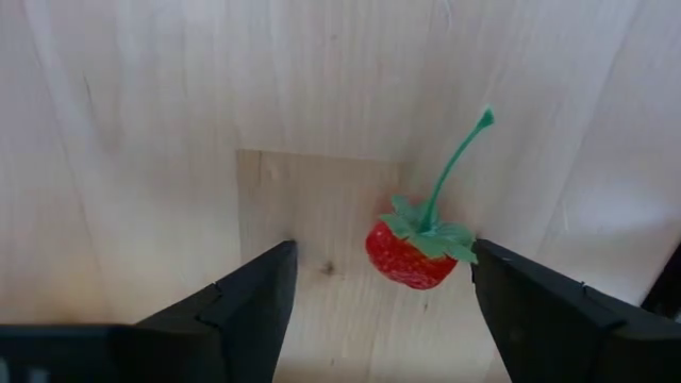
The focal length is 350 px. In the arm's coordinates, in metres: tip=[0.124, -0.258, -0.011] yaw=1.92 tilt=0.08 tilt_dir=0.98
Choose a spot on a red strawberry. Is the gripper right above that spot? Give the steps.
Red strawberry: at (410, 253)
Going straight down, the gripper lands at: (375, 254)
Gap right in the image ≈ 0.007 m
Gap up in the image ≈ 0.010 m
Image right, in the arm's axes = (cos(yaw), sin(yaw)) = (cos(1.92), sin(1.92)) = (-0.342, 0.940)
Image up, in the arm's axes = (-sin(yaw), cos(yaw)) = (-0.940, -0.342)
Move = gap right * image right + gap up * image up = 0.007 * (-0.342, 0.940) + 0.010 * (-0.940, -0.342) = (-0.012, 0.003) m
New position = tip + move = (0.124, -0.258) + (-0.012, 0.003) = (0.112, -0.255) m
Length of the move = sqrt((-0.012)^2 + 0.003^2) = 0.012 m
Lined up (within 0.02 m)? 0.012 < 0.02, so yes
